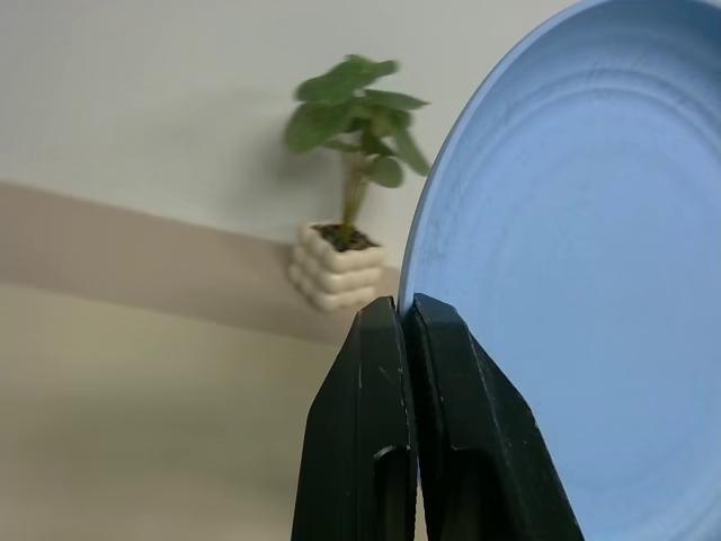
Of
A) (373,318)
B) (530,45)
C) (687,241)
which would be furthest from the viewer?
(687,241)

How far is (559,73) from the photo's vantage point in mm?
127

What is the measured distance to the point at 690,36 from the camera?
0.457ft

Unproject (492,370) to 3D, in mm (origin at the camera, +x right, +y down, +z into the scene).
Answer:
(21, 16, 72)

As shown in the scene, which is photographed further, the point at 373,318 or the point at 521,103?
the point at 521,103

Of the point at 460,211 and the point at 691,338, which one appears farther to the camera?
the point at 691,338

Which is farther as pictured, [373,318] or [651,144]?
[651,144]

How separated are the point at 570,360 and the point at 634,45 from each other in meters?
0.098

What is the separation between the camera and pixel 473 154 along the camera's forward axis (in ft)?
0.389

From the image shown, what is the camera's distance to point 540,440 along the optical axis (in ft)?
0.207

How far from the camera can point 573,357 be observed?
0.441ft

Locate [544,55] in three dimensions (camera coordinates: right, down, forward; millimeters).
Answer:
(51, -59, 121)

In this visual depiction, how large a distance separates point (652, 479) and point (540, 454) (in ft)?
0.407

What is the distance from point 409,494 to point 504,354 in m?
0.072

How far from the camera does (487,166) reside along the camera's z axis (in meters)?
0.122

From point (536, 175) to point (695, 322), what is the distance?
83 mm

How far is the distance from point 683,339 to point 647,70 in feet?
0.296

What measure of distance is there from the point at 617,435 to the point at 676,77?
0.388ft

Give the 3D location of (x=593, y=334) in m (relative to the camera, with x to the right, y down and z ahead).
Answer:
(0.072, 0.020, 0.137)

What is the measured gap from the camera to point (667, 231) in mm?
148

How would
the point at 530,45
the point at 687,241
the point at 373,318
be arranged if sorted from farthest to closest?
the point at 687,241 > the point at 530,45 > the point at 373,318

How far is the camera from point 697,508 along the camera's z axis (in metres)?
0.152

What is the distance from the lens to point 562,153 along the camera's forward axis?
0.437 feet
